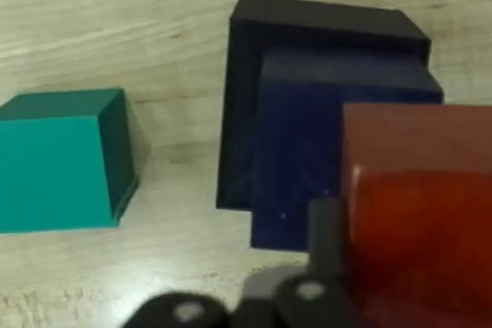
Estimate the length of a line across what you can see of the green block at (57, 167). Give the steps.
Physical size: about 5.6 cm
Endpoints: (53, 92), (61, 230)
Size in the image = sqrt((61 - 53)^2 + (230 - 92)^2) = 138 px
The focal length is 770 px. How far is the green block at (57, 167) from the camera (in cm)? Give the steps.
Distance = focal length * physical size / size in the image = 770 * 5.6 / 138 = 31.2 cm
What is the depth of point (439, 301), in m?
0.14
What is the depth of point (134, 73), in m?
0.32
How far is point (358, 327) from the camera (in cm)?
11.1
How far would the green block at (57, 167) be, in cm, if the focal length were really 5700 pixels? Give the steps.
Distance = focal length * physical size / size in the image = 5700 * 5.6 / 138 = 231.3 cm
